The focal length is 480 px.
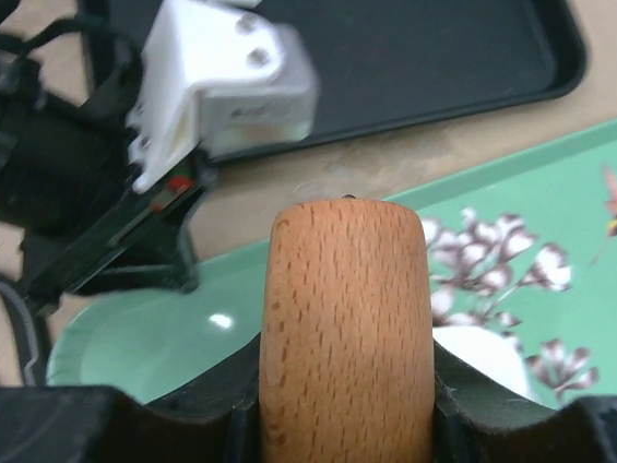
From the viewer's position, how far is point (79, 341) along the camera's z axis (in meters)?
0.29

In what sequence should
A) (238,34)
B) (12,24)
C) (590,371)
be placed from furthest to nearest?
(12,24), (590,371), (238,34)

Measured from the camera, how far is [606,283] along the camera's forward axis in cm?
29.4

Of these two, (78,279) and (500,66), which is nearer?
(78,279)

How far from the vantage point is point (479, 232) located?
0.31 m

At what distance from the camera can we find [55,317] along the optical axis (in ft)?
1.00

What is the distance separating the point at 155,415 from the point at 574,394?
307 mm

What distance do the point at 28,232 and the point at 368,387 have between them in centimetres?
17.3

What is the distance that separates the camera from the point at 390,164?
326 millimetres

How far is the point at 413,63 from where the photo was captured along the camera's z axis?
344mm

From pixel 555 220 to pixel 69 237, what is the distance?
0.28 metres

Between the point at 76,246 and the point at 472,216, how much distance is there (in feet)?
0.76

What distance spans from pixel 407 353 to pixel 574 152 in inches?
11.75

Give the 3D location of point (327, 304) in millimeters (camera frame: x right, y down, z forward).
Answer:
(4, 13, 87)

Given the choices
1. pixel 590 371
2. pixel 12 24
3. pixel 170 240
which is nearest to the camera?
pixel 170 240

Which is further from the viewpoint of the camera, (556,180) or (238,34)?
(556,180)

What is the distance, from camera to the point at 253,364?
0.10m

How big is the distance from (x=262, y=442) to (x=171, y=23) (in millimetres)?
145

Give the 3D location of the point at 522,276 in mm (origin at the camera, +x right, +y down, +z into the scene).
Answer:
(140, 30, 298)

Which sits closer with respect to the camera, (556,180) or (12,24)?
(556,180)

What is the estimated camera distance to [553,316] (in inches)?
11.41

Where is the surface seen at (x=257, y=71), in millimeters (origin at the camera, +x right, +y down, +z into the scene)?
(-16, -52, 157)

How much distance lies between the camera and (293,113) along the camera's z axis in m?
0.17
